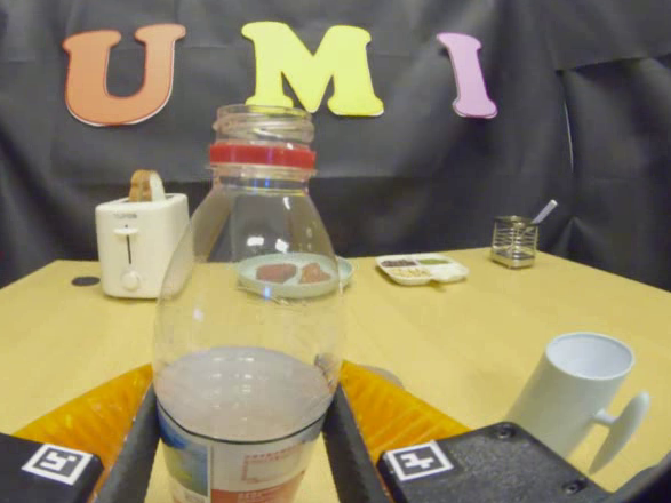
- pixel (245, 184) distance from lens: 9.7 centimeters
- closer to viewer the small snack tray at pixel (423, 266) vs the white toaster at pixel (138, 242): the white toaster
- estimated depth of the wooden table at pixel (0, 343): 30.3 centimeters
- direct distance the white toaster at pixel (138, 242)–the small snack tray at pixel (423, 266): 50.1 centimeters
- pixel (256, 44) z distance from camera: 77.2 centimeters
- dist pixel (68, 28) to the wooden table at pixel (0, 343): 90.7 centimeters
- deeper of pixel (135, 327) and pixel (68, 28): pixel (68, 28)
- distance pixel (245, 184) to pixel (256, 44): 88.9 centimeters
